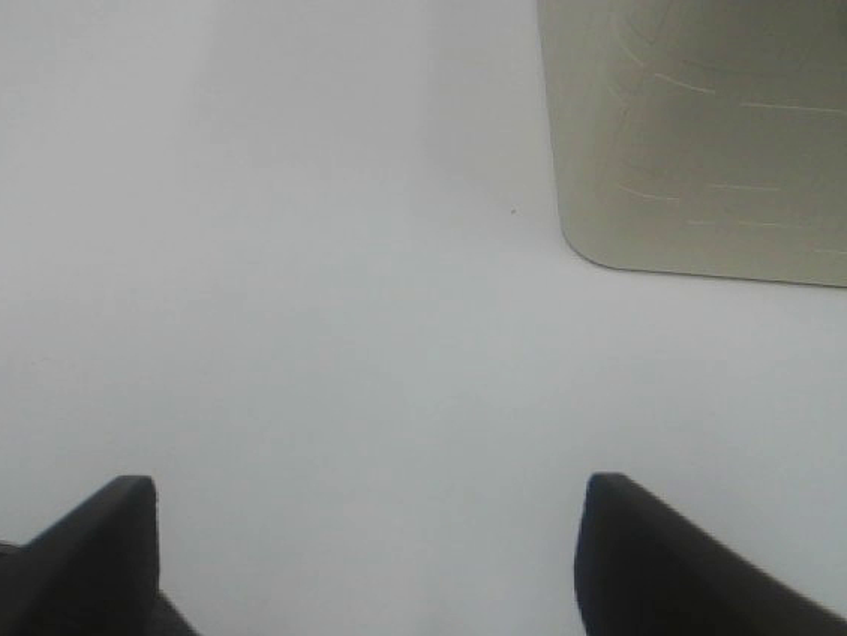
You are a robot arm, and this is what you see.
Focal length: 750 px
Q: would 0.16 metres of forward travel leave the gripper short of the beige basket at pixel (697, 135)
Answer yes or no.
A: Yes.
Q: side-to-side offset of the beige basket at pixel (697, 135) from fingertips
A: 148 millimetres to the right.
